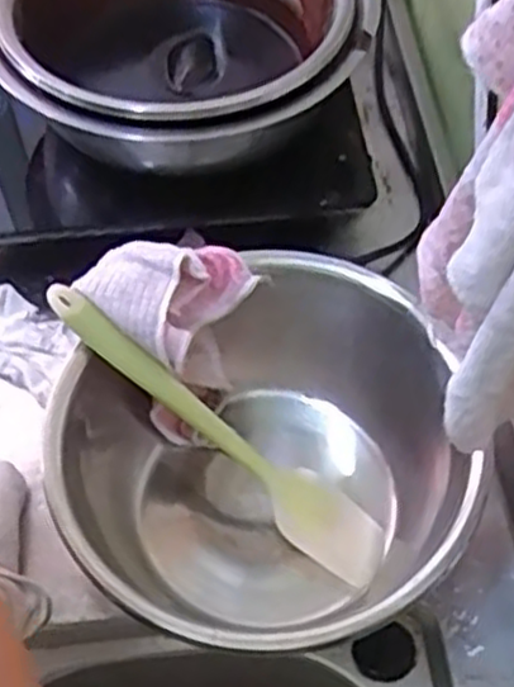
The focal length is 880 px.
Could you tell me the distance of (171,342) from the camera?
536 mm

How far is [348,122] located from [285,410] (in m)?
0.236

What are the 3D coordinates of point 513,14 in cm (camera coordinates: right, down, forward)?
(10.0, -12.7, 35.7)

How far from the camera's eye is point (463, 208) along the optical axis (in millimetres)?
417

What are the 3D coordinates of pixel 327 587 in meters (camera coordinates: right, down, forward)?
(0.046, 0.159, 0.564)

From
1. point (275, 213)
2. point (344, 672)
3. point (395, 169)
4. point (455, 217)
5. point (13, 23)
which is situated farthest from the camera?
point (395, 169)

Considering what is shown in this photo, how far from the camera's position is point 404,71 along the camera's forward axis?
0.803 metres

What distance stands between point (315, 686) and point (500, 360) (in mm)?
313

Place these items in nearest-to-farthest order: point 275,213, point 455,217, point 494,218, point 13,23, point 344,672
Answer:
point 494,218, point 455,217, point 344,672, point 13,23, point 275,213

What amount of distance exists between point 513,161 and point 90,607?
388mm

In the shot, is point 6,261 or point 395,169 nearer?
point 6,261

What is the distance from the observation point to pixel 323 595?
563mm

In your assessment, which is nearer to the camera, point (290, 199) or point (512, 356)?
point (512, 356)

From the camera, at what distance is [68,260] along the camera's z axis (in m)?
0.677

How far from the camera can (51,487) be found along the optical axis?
0.498 m

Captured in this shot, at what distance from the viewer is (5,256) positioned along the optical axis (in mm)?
694

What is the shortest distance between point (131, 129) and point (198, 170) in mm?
87

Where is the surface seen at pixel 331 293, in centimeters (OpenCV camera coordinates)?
(4.8, -3.2, 58.3)

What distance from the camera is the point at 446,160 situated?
0.756 meters

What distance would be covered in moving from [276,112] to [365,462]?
247 mm

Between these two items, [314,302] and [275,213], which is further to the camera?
[275,213]

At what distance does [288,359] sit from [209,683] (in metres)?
0.241

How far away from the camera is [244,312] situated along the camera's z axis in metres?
0.585
